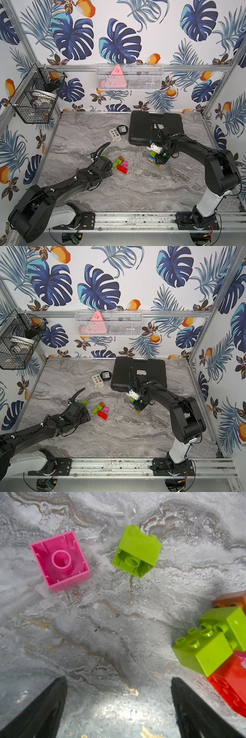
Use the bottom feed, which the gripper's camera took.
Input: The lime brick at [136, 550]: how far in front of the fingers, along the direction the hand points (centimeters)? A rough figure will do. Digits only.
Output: 5
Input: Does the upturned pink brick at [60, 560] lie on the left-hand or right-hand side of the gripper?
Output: left
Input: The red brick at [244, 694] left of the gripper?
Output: no
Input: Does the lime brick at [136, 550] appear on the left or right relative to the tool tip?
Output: right
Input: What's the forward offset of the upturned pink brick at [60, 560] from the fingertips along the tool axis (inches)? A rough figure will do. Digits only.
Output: 2
